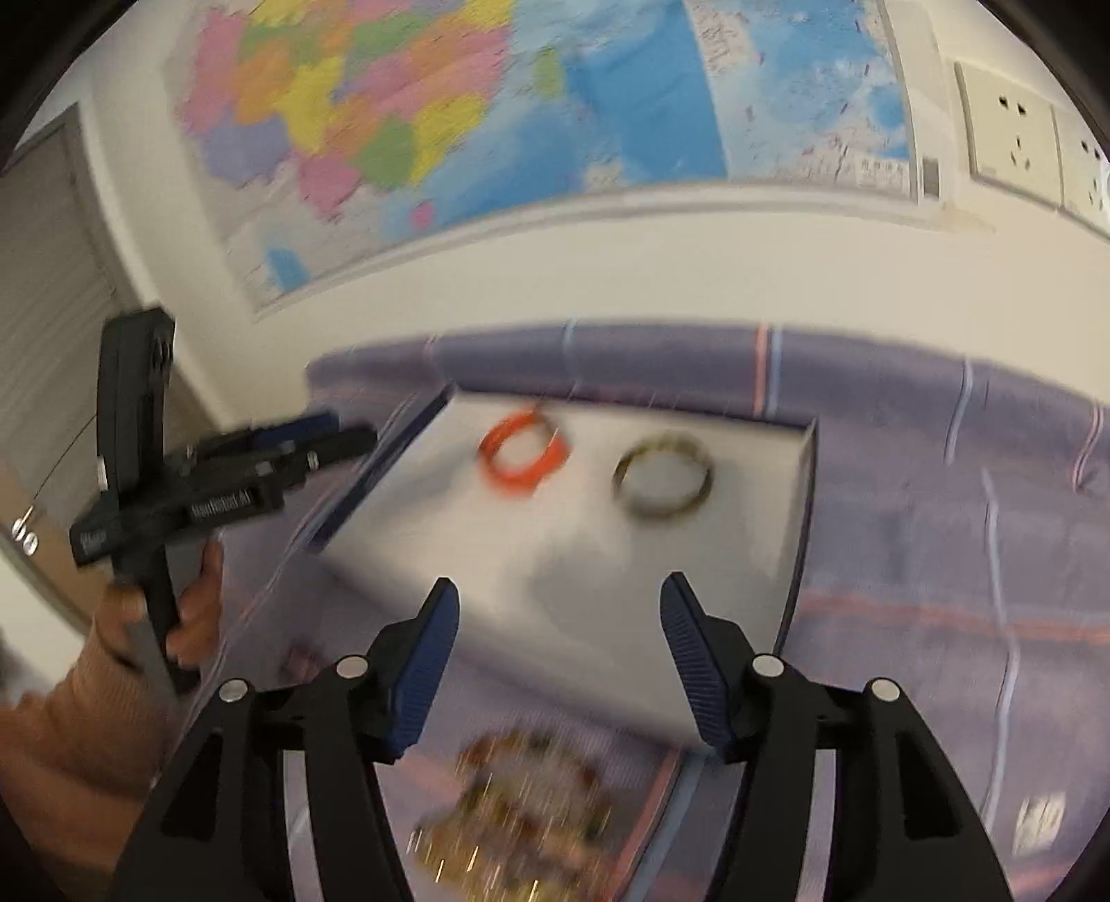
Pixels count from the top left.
- The map or the orange watch: which one is farther away from the camera?
- The map, it's more distant.
- What would you say the width of the orange watch is (centimetres)?
- It measures about 5.9 centimeters.
